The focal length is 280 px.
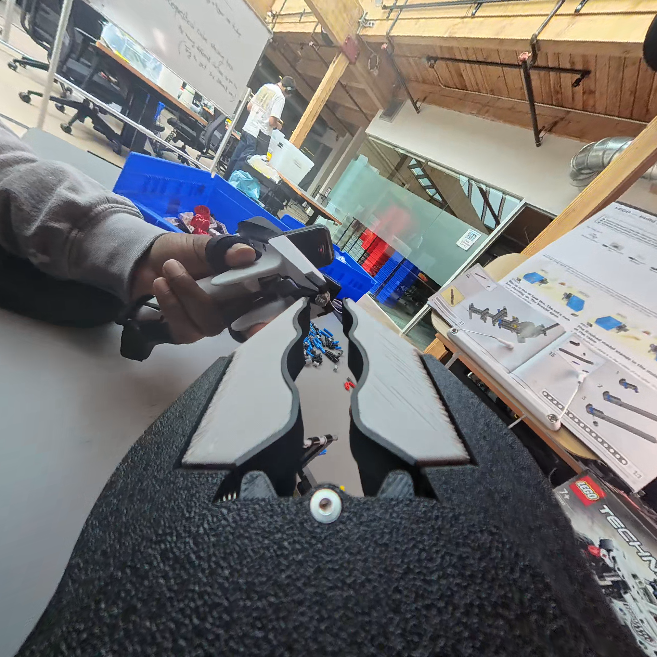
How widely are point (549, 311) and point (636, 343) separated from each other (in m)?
0.12

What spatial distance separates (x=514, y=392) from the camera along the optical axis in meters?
0.44

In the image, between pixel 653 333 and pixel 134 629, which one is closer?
pixel 134 629

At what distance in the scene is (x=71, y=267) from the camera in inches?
8.53

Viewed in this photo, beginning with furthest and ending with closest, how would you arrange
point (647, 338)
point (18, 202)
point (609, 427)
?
point (647, 338) → point (609, 427) → point (18, 202)

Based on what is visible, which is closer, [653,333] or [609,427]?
[609,427]

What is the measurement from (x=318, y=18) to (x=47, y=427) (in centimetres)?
639.8

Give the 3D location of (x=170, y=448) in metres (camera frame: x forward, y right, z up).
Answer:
(0.065, -0.038, -0.029)

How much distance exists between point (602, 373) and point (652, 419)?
7.3 cm

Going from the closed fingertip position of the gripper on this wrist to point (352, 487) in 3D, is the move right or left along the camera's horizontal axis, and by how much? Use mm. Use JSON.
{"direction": "right", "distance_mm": 25}

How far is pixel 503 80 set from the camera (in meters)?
3.74

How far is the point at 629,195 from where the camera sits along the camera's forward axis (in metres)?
2.90

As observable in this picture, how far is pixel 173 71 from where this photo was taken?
178.6 centimetres

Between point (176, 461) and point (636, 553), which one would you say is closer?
point (176, 461)

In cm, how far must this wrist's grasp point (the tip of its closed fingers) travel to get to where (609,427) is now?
47.9

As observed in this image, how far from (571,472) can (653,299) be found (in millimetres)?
1343

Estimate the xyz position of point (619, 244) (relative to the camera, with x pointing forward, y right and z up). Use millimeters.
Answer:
(508, 536, 154)

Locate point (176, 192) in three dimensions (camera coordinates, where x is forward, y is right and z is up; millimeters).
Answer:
(494, -272, 243)

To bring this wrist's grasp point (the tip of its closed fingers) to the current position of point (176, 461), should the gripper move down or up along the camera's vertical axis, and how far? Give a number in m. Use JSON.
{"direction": "down", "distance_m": 0.045}

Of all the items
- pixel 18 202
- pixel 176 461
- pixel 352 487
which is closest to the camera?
pixel 176 461

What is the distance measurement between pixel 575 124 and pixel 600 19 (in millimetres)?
1285

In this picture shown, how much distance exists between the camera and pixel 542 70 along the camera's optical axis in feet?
10.43

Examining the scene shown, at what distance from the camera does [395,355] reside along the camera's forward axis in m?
0.10

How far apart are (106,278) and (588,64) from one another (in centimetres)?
464.7

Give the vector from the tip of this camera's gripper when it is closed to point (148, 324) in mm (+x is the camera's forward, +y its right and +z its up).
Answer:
(57, -137, -12)

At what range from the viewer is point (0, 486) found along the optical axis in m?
0.14

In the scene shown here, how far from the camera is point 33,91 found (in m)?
2.54
